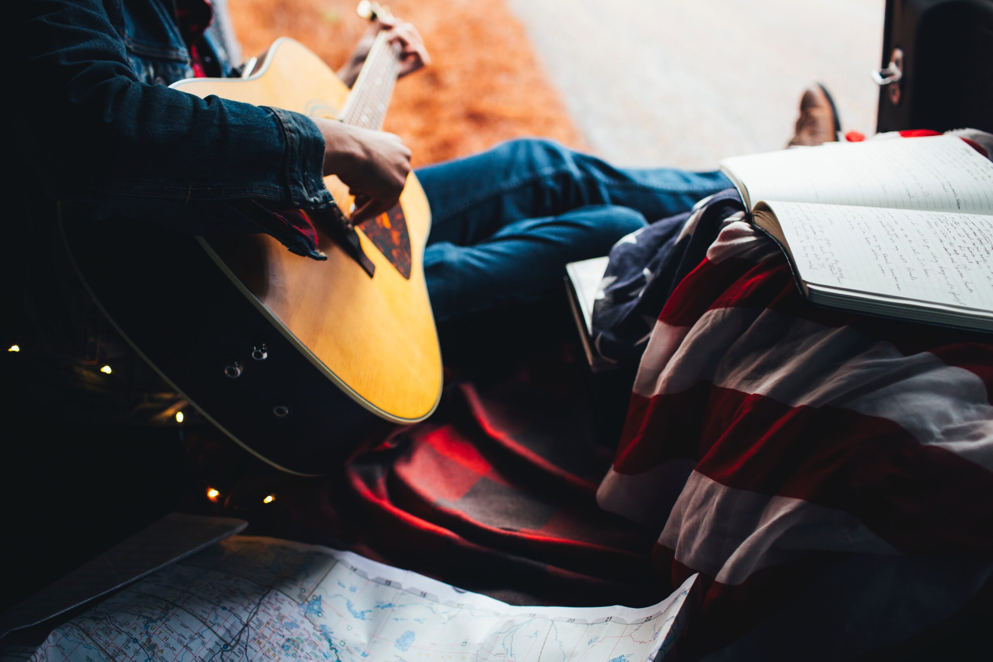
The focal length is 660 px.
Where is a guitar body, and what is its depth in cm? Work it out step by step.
Position in the image: (281, 307)
Edges: (174, 86), (367, 438)
Span in the image = √((367 - 174)² + (438 - 86)²) = 401 px
Actual span ≈ 48.3 cm
Depth = focal length × actual span / span in the image = 660 × 48.3 / 401 = 79.5 cm
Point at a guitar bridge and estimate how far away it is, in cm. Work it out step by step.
Position in the image: (344, 235)
Edges: (322, 210), (374, 274)
Span in the image = √((374 - 322)² + (274 - 210)²) = 82 px
Actual span ≈ 11.1 cm
Depth = focal length × actual span / span in the image = 660 × 11.1 / 82 = 89.3 cm
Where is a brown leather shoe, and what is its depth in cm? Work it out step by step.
Position in the image: (816, 118)
Edges: (811, 145), (822, 85)
Span in the image = √((822 - 811)² + (145 - 85)²) = 61 px
Actual span ≈ 11.3 cm
Depth = focal length × actual span / span in the image = 660 × 11.3 / 61 = 122.3 cm
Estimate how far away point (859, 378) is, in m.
0.583
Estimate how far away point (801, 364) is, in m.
0.612
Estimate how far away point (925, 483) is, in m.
0.538
